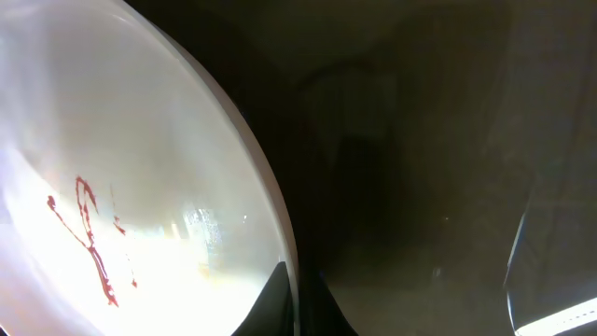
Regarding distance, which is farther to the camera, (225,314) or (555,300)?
(225,314)

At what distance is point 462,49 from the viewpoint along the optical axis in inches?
2.71

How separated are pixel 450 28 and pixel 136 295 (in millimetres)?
155

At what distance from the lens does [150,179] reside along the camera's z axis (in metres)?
0.115

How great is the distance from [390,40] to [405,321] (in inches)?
3.23

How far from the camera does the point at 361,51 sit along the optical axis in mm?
76

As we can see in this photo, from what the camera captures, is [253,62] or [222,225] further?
[222,225]

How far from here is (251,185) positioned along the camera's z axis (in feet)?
0.339

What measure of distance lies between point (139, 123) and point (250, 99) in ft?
0.153

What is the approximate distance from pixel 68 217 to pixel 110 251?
2.4 cm

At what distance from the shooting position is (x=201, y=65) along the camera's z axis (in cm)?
10.0

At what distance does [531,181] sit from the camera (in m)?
0.071

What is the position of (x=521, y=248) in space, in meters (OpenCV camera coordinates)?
(0.057, 0.021, 0.076)

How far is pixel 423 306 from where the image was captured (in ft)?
0.295

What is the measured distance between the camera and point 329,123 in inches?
3.35

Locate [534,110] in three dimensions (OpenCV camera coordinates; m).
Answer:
(0.053, -0.013, 0.066)

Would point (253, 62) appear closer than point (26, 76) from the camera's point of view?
Yes
